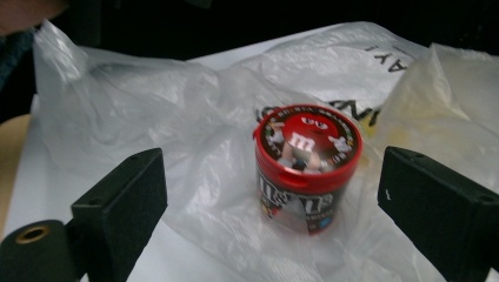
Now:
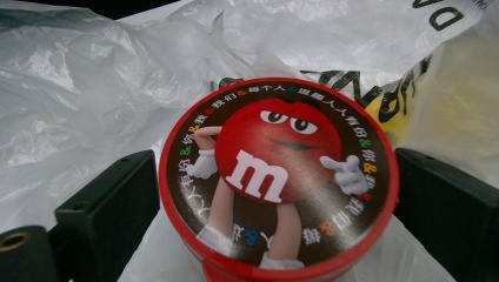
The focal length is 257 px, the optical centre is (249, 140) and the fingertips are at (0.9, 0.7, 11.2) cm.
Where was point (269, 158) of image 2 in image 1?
[306, 136]
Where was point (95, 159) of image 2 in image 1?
[184, 149]
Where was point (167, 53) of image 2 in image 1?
[233, 88]
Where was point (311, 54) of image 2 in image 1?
[324, 93]
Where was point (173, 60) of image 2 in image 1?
[235, 93]
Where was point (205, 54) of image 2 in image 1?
[253, 90]
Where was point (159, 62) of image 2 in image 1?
[226, 94]
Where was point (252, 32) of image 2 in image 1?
[285, 78]
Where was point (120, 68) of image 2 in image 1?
[208, 97]
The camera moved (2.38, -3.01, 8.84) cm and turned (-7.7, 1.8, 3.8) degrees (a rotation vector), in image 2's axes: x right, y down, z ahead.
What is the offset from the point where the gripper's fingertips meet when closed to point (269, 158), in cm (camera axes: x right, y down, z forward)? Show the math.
In image 1: (306, 136)
Lens distortion: small
Corrected for the turn = (306, 136) rotated by (7.7, -1.8, -3.8) degrees = (297, 98)
Parallax in y = 98 - 158 = -60 px
Pixels from centre = 98 - 140 = -42 px
Depth = (focal length * move down - pixels from centre * move ahead) / parallax = (257 * (-3.01) - (-42) * 8.84) / (-60) = (-773.57 - (-371.28)) / (-60) = -402.29 / (-60) = 6.7 cm
Right of the camera = (x - centre x) * depth / focal length = (269 - 249) * 6.7 / 257 = 0.5 cm
Down from the camera = (y - centre y) * depth / focal length = (158 - 140) * 6.7 / 257 = 0.5 cm
From the fingertips = (right, down, depth) - fingertips = (0.5, 0.5, 6.7) - (0.9, 0.7, 11.2) = (-0.4, -0.2, -4.5) cm
Between the fingers? maybe
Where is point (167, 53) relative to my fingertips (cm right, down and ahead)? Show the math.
In image 1: (233, 88)
Lens distortion: small
Corrected for the turn = (233, 88) rotated by (7.7, -1.8, -3.8) degrees = (219, 52)
Parallax in x = 219 - 167 = 52 px
Pixels from centre = 219 - 249 = -30 px
Depth = (focal length * move right - pixels from centre * move ahead) / parallax = (257 * 2.38 - (-30) * 8.84) / 52 = (611.66 - (-265.2)) / 52 = 876.86 / 52 = 16.9 cm
Right of the camera = (x - centre x) * depth / focal length = (167 - 249) * 16.9 / 257 = -5.4 cm
Down from the camera = (y - centre y) * depth / focal length = (53 - 140) * 16.9 / 257 = -5.7 cm
From the fingertips = (right, down, depth) - fingertips = (-5.4, -5.7, 16.9) - (0.9, 0.7, 11.2) = (-6.3, -6.4, 5.7) cm
Between the fingers? no
